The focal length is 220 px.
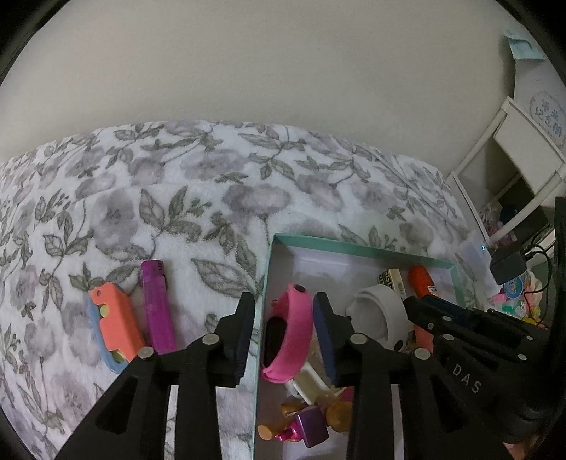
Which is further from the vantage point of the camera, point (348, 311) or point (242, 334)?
point (348, 311)

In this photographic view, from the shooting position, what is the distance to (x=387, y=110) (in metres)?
0.294

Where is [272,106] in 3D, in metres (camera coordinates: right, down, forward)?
(-0.015, -0.214, 0.292)

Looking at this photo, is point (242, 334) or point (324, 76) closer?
point (242, 334)

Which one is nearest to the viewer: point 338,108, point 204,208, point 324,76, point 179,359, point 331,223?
point 179,359

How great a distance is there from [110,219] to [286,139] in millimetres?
253

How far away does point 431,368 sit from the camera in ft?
0.179

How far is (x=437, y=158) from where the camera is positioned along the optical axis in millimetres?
376

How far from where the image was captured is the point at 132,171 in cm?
21.1

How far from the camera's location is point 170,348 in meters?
0.133

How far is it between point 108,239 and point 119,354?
115 mm

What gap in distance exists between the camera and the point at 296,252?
0.192 metres

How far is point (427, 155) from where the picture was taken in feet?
1.209

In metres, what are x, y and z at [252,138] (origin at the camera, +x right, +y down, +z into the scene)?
(-0.041, -0.146, 0.275)

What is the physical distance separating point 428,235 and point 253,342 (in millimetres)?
267

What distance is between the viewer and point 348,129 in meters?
0.327

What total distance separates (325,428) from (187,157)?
0.979 ft
